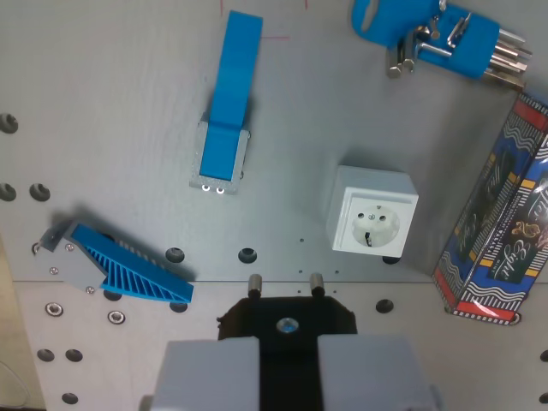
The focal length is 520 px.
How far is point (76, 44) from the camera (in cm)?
40.4
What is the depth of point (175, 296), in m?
0.485
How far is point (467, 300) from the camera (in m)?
0.455
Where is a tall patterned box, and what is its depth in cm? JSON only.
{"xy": [491, 261], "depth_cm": 43.4}
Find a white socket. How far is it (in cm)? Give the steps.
Position in the image: (373, 201)
Edge pixels: (367, 253), (377, 170)
Size in the image = √((377 - 367)² + (253 - 170)²) = 84 px
Physical size ≈ 7.2 cm
Depth = focal length · physical size / size in the image = 520 · 7.2 / 84 = 44.6 cm
